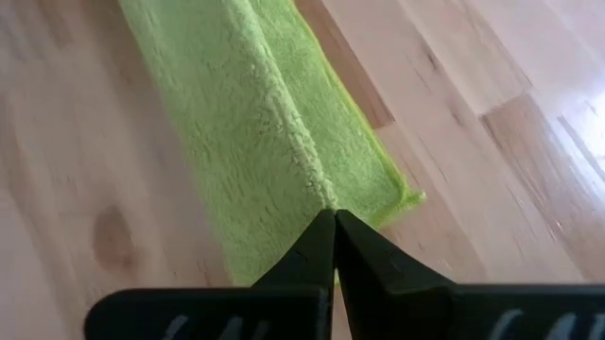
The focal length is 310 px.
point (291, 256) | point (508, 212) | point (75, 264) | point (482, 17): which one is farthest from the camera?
point (482, 17)

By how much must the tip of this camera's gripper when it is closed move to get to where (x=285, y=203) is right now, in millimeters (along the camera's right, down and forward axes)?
(-20, -4, 32)

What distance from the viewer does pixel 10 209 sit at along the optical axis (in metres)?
0.145

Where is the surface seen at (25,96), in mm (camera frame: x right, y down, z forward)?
(-148, -39, 160)

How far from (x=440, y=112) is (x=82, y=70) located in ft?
0.658

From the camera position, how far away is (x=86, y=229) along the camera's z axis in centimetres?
14.6

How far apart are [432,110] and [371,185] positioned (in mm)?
63

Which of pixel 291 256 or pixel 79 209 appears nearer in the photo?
pixel 291 256

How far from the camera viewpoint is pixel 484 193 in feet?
0.545

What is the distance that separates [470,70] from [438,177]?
7.3 centimetres

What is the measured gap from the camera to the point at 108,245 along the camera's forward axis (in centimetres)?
14.5

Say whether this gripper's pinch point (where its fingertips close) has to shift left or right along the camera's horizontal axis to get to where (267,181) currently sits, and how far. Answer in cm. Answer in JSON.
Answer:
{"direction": "left", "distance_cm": 2.9}

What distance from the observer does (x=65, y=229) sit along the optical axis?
0.145m

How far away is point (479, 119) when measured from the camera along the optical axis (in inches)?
6.98

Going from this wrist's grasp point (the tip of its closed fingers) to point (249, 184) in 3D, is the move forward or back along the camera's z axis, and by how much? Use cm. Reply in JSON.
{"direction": "forward", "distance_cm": 3.8}

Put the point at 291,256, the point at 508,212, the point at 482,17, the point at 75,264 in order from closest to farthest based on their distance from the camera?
the point at 291,256, the point at 75,264, the point at 508,212, the point at 482,17

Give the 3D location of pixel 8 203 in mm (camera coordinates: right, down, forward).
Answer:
(-143, 15, 146)

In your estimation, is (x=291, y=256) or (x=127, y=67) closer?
(x=291, y=256)

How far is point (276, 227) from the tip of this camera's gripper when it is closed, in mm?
41

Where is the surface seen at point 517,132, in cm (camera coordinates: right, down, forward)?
(12.3, -2.3, 17.7)

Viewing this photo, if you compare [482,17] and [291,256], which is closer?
[291,256]

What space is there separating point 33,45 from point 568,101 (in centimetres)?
31.1

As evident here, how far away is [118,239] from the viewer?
0.478ft

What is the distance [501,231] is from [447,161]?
0.150 ft

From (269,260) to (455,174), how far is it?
10.9 centimetres

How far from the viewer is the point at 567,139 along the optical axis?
7.04 inches

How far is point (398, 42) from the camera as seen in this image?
186 mm
